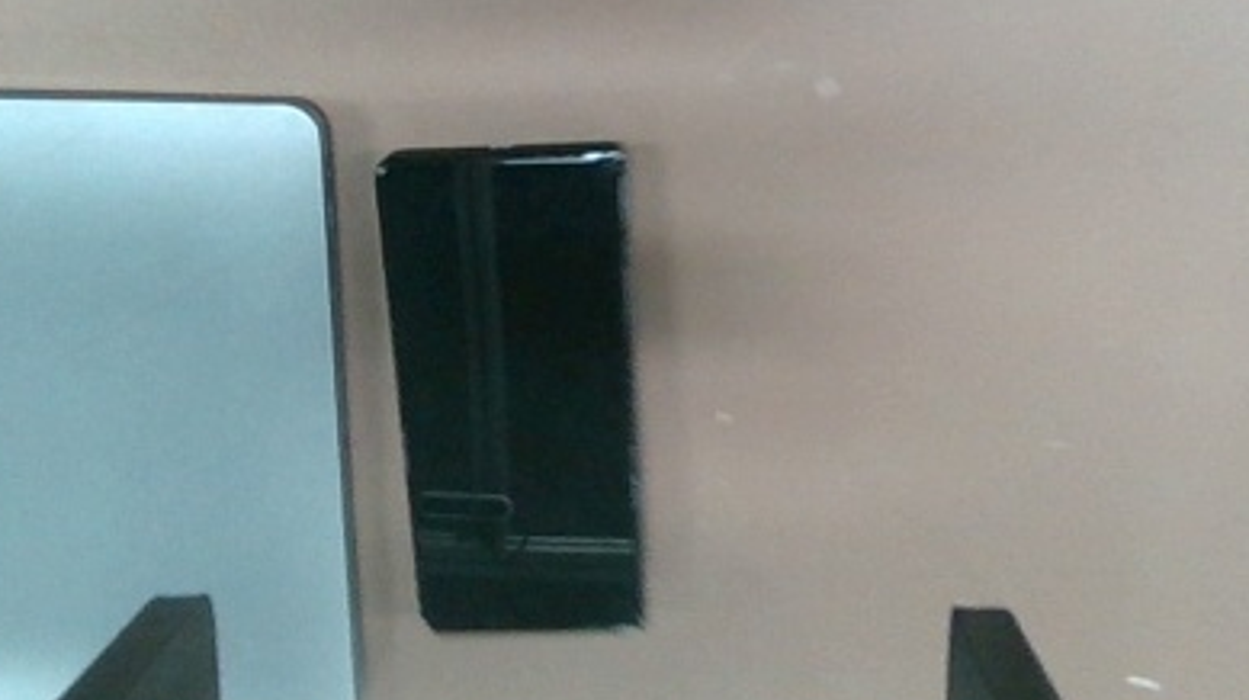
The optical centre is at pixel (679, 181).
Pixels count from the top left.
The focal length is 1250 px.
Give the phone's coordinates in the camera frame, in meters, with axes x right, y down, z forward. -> -0.050, 0.062, 0.372
